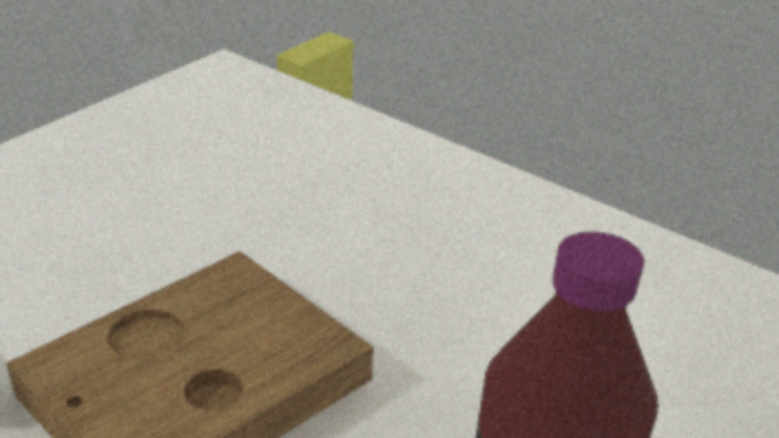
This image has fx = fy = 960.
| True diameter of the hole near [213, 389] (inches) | 1.3 |
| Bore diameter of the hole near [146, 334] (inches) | 1.9 |
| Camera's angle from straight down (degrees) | 57 |
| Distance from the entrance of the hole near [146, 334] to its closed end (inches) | 0.3 |
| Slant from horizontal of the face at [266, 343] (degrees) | 0 |
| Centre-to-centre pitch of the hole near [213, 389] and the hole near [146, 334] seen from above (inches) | 2.6 |
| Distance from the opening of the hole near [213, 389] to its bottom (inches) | 0.5 |
